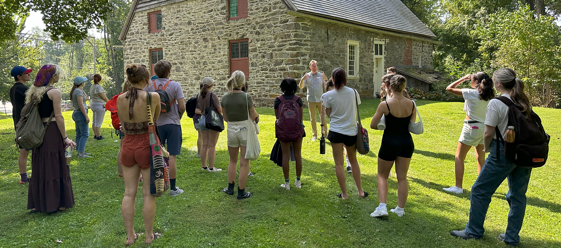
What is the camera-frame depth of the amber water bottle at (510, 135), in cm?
340.0
